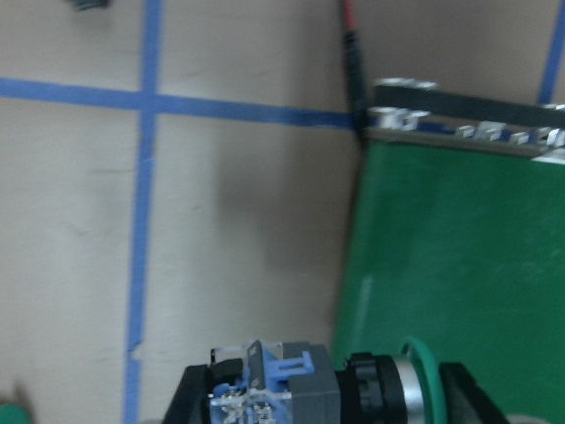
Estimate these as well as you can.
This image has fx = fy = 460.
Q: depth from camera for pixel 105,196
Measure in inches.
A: ~10.8 in
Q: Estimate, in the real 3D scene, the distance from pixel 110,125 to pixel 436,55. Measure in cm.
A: ~19.6 cm
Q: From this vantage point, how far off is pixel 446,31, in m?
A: ~0.272 m
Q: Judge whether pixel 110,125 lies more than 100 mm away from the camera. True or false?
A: True
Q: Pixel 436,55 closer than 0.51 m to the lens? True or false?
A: True
